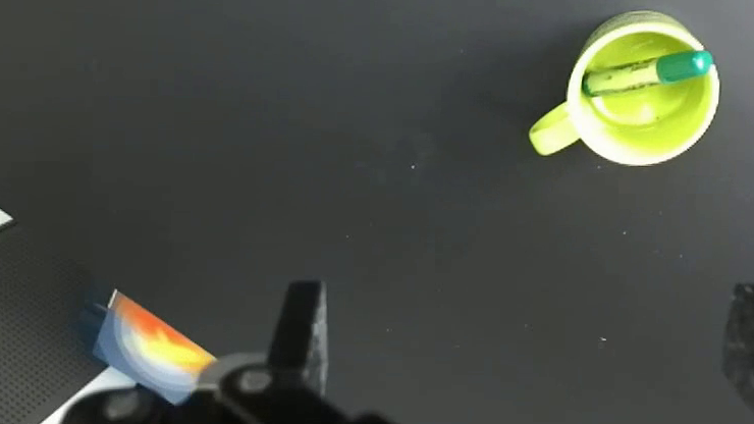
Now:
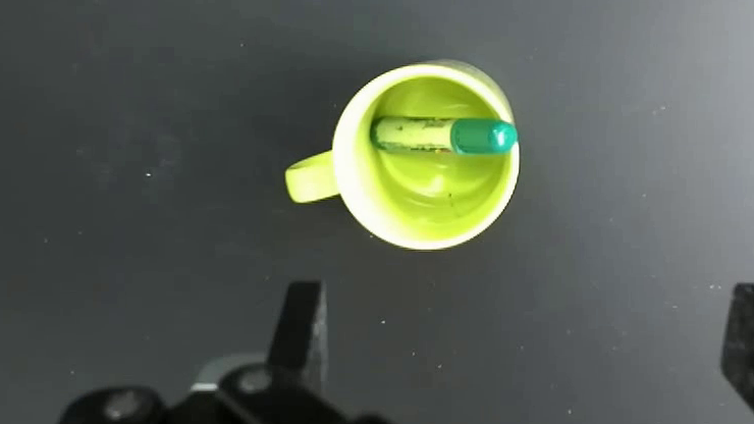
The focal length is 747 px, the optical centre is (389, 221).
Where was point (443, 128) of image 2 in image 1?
[648, 68]
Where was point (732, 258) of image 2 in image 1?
out of view
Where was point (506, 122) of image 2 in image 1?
[700, 51]
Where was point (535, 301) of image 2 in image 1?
[750, 185]
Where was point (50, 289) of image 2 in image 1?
[357, 272]
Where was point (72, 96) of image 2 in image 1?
[343, 124]
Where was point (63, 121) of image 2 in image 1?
[340, 144]
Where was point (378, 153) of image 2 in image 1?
[592, 101]
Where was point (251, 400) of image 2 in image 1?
on the gripper
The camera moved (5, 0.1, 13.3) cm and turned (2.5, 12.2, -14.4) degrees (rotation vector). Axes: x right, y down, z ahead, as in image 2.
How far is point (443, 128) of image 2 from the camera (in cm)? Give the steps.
Same point in image 1: (648, 68)
Lens distortion: small
Without the rotation = (648, 68) rotated by (-2.5, -12.2, 14.4) degrees = (504, 154)
Parallax in x = 504 − 443 = 61 px
Pixels from centre = 504 − 389 = 115 px
Depth = (focal length × move right − pixels from centre × move ahead) / parallax = (747 × 5 − 115 × 13.3) / 61 = (3735 − 1529.5) / 61 = 2205.5 / 61 = 36.2 cm
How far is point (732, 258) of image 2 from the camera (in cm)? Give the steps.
Same point in image 1: out of view, so can't triangulate
Depth ≈ 43.1 cm
